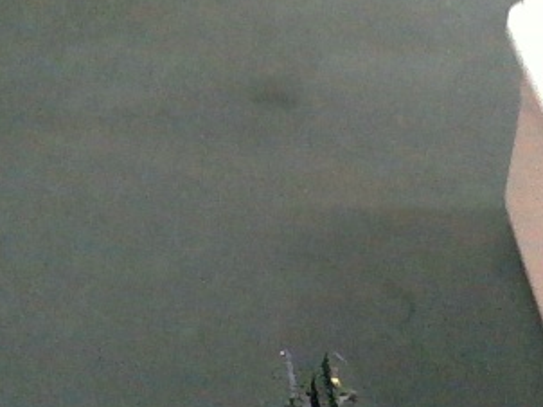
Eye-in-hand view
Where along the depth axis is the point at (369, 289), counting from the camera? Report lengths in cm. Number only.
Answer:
46.2
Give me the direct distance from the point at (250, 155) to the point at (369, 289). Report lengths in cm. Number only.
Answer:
19.8
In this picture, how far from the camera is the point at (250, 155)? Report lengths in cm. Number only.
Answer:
61.8
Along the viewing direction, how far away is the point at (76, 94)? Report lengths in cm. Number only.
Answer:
72.1
